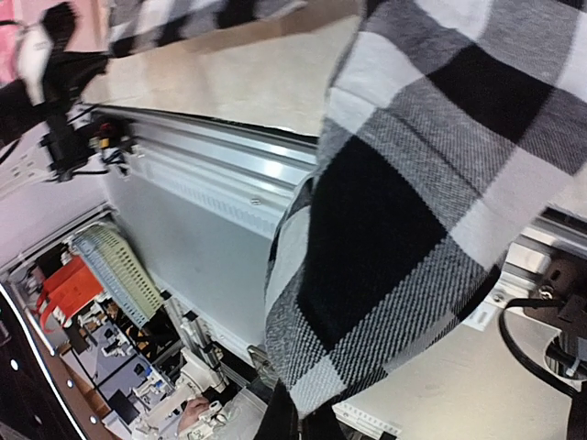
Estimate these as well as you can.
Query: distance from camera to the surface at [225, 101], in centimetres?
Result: The camera is 31.9 centimetres from the surface at [225, 101].
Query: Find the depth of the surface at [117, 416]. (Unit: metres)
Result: Its depth is about 2.671 metres.
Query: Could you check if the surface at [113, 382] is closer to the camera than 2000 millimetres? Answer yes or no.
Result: No.
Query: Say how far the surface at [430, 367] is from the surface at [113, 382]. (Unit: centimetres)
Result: Close to 395.5 centimetres.
